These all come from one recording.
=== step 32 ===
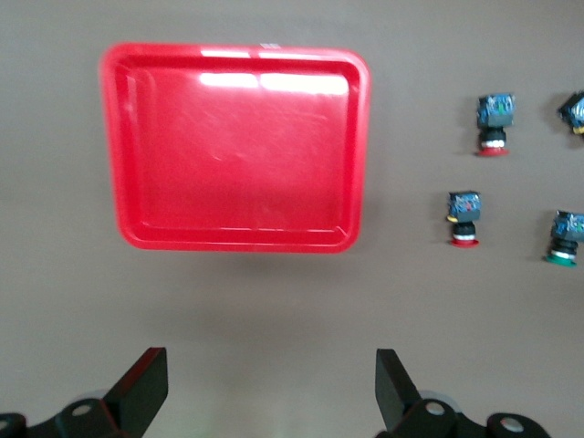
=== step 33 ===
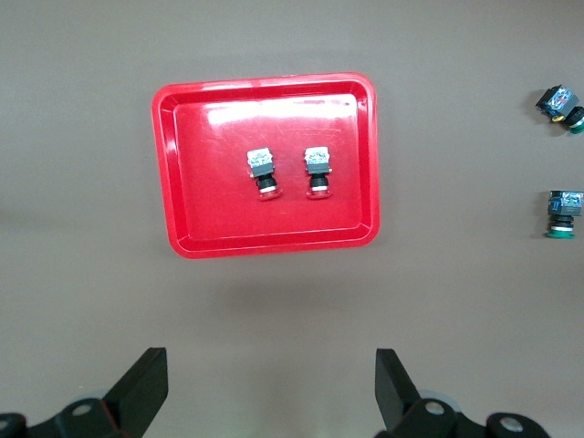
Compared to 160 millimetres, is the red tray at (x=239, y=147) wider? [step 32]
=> Yes
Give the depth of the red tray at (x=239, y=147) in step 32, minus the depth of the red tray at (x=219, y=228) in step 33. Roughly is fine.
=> -96 millimetres
